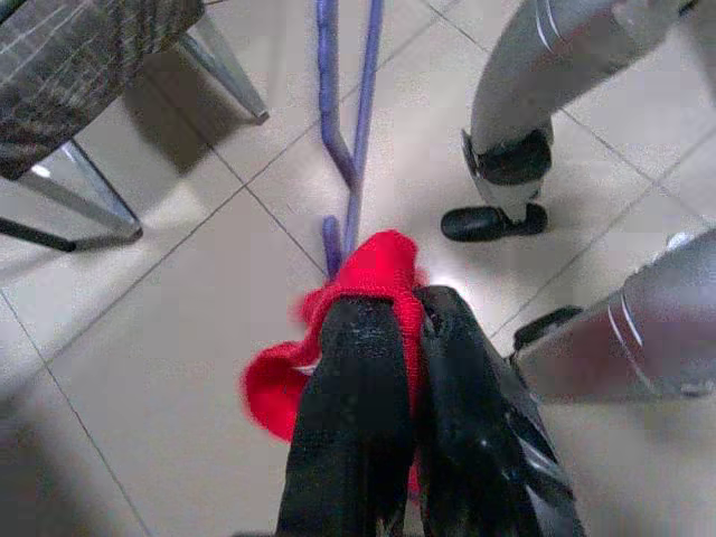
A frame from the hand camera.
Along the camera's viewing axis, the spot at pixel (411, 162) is 876 mm out.
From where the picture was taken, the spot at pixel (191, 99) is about 991 mm away.
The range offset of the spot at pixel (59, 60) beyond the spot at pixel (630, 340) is 301 mm.
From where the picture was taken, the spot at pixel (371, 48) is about 946 mm away.
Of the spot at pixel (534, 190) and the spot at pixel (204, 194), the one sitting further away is the spot at pixel (204, 194).
